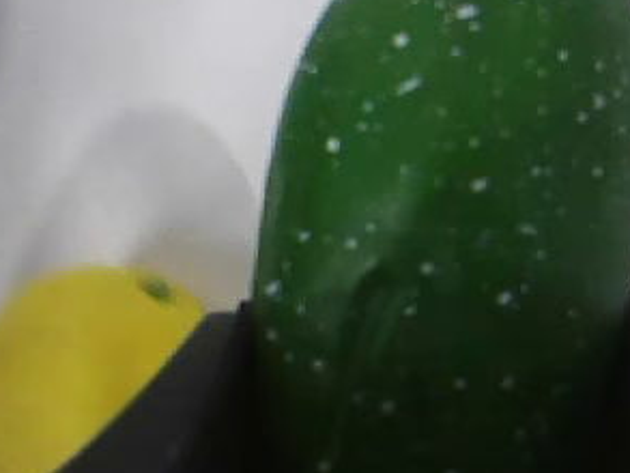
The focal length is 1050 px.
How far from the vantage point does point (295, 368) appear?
10.7 cm

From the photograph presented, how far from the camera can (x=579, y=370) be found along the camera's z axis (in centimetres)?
10.4

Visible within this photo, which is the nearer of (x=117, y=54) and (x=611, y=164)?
(x=611, y=164)

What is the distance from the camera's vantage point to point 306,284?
0.345 feet

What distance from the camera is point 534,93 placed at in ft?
0.318

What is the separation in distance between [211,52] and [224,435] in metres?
0.114

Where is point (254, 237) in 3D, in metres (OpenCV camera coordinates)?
(-0.011, 0.000, 0.202)

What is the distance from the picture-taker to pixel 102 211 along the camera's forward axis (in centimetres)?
21.1

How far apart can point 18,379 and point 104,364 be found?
0.042ft

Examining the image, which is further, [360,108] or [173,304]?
[173,304]

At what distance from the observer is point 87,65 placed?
208mm

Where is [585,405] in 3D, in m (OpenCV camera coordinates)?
(0.027, 0.017, 0.105)

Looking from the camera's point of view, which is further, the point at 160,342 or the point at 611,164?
the point at 160,342

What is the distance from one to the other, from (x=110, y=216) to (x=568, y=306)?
0.127 meters

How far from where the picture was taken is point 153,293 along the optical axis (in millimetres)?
182

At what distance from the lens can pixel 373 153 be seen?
100mm

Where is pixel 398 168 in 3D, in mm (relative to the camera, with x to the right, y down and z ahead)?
(8, -6, 99)

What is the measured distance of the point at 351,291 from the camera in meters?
0.102

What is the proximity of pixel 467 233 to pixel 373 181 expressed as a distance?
10mm

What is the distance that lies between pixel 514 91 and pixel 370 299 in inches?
0.95
